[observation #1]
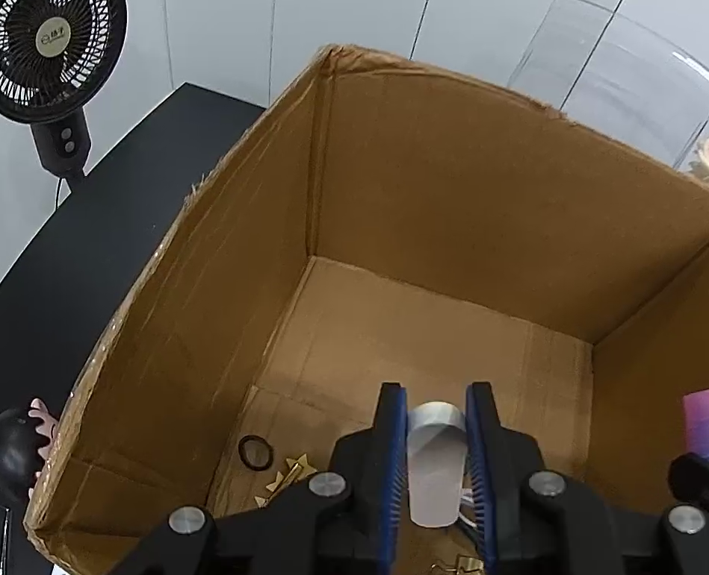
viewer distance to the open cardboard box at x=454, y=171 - 0.28 meters
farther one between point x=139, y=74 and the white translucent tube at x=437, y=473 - Point x=139, y=74
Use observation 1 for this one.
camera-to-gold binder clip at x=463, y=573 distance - 0.28 meters
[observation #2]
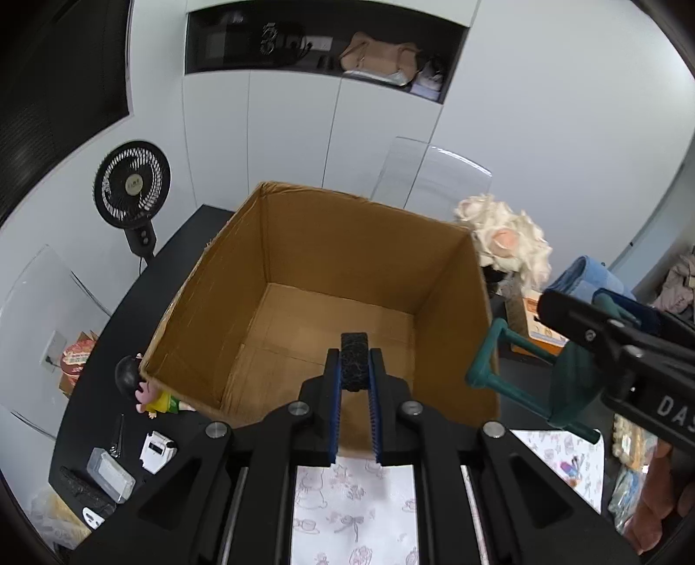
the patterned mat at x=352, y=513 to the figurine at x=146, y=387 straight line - 0.32 meters
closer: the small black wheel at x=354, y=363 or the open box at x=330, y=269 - The small black wheel
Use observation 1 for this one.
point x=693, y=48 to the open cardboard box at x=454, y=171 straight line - 0.97 meters
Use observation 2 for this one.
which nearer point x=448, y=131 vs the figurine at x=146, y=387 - The figurine at x=146, y=387
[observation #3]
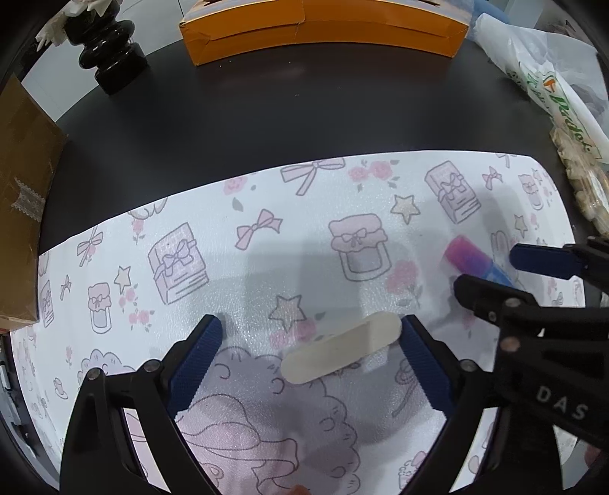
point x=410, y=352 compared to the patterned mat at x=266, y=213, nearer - Point x=410, y=352
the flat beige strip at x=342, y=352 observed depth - 0.10 meters
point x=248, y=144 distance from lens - 0.14 meters
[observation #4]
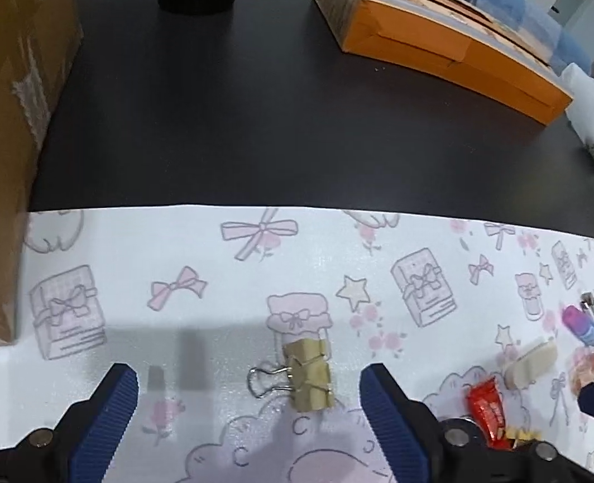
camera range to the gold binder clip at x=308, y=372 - 0.15 meters
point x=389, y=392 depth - 0.10 meters
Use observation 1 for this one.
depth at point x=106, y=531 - 0.15 meters
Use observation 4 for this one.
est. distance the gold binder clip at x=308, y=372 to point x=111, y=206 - 0.13 meters
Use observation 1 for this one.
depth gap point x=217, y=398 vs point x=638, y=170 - 0.06 meters
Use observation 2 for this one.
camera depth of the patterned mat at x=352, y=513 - 0.27 meters
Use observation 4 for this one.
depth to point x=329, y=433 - 0.14 meters
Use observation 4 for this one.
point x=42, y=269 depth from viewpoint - 0.14 meters
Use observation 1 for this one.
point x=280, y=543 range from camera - 0.07 meters
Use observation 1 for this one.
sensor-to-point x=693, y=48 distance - 0.75 meters
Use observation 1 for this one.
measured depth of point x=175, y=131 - 0.49 meters
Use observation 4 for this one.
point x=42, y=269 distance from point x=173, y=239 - 0.07 meters
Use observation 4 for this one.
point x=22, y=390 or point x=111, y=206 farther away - Point x=111, y=206
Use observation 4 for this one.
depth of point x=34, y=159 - 0.15 meters
